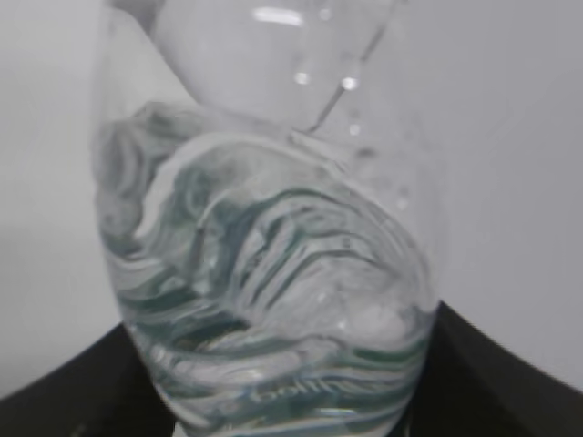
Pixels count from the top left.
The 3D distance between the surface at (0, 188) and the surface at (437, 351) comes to 0.30 metres.
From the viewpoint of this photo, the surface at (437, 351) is 0.08 metres away.
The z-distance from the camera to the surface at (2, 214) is 0.28 metres.
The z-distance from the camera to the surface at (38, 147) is 0.33 metres.
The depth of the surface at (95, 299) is 0.27 metres.
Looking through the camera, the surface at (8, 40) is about 0.42 metres away.
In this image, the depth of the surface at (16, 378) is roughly 0.21 metres.
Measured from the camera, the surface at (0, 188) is 0.29 metres away.
